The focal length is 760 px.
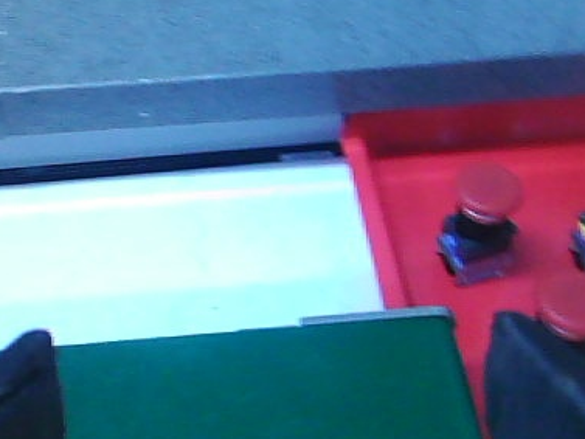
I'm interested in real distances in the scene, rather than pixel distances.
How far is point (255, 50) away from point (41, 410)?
40.8cm

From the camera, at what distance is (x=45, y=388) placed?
0.337 feet

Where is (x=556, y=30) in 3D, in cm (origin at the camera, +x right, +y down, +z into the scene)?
(17.0, -12.3, 49.7)

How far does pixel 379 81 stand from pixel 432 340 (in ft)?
0.582

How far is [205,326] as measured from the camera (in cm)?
47.1

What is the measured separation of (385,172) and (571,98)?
0.437ft

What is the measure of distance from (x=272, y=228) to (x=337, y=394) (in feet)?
0.558

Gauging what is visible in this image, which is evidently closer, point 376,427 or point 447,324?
point 376,427

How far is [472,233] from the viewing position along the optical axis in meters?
0.454

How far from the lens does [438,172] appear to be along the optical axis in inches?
21.46

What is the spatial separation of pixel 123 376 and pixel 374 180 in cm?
22.0

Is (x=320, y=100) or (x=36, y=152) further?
(x=36, y=152)

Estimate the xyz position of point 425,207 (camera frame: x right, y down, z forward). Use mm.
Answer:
(91, -9, 526)

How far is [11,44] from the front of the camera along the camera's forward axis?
48.9cm

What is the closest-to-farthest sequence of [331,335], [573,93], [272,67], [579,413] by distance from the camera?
[579,413] < [331,335] < [272,67] < [573,93]

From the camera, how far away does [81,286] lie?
48.8 centimetres

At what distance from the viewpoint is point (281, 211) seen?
525 mm

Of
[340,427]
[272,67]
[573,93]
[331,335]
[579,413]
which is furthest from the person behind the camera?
[573,93]

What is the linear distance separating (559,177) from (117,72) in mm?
310

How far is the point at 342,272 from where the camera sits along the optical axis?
1.629 ft

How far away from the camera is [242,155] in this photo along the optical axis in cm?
55.7

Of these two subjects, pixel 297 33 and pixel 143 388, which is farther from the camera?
pixel 297 33

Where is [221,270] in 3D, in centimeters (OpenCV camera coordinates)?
(-4.6, 3.3, 49.6)
